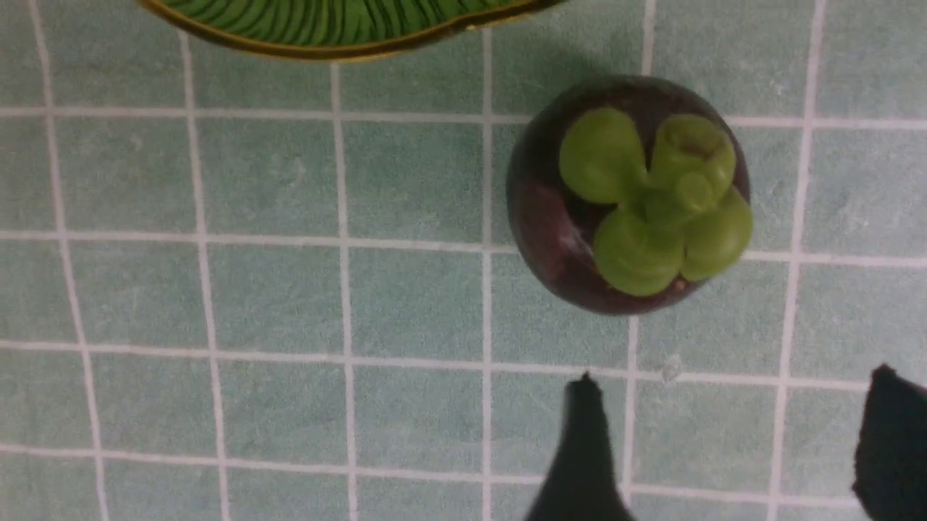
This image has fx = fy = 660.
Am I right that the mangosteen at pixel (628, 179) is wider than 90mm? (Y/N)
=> N.
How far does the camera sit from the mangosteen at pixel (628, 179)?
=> 0.147m.
